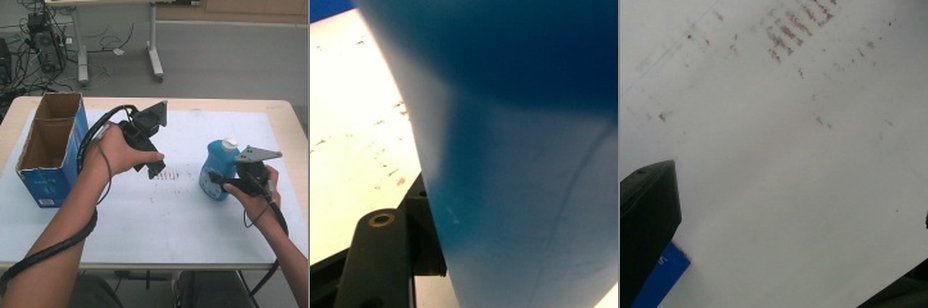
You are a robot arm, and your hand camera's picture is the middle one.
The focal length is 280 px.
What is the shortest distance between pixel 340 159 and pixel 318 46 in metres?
0.169

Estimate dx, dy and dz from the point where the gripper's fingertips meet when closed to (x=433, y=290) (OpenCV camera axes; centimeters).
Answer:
(-3.9, 6.7, 4.2)

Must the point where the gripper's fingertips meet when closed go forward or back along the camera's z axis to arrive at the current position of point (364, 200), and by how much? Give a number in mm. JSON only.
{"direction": "forward", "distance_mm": 81}

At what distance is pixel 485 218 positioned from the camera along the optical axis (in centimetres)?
6.2

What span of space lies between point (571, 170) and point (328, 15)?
1.296 feet

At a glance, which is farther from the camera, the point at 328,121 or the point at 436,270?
the point at 328,121

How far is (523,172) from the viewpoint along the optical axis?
0.051 metres

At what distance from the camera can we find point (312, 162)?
216 mm

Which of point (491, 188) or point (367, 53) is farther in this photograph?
point (367, 53)

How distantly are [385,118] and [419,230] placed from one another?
172 mm

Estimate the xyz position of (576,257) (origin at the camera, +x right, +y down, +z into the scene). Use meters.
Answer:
(0.027, 0.025, 0.064)

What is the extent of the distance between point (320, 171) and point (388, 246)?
0.168 m

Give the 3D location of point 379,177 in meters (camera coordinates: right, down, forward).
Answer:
(-0.057, 0.016, 0.202)

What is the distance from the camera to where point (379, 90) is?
0.263 metres

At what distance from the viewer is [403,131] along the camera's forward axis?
8.99 inches

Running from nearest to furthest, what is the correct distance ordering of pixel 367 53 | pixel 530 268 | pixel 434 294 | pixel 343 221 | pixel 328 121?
pixel 530 268 → pixel 434 294 → pixel 343 221 → pixel 328 121 → pixel 367 53

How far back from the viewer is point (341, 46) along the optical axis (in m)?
0.315

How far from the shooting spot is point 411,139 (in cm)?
22.2

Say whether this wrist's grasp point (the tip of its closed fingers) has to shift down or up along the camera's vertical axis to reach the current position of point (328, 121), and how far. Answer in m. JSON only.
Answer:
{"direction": "up", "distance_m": 0.033}

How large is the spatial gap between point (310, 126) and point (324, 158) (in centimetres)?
4.0

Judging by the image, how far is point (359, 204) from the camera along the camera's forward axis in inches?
7.46

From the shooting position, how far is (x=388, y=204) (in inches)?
7.37

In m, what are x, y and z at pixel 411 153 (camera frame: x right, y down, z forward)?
(-0.038, 0.000, 0.214)

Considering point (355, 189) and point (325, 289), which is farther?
point (355, 189)

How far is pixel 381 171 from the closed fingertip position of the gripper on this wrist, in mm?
125

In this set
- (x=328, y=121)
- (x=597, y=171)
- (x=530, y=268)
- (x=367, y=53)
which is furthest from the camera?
(x=367, y=53)

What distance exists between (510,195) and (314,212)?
6.76 inches
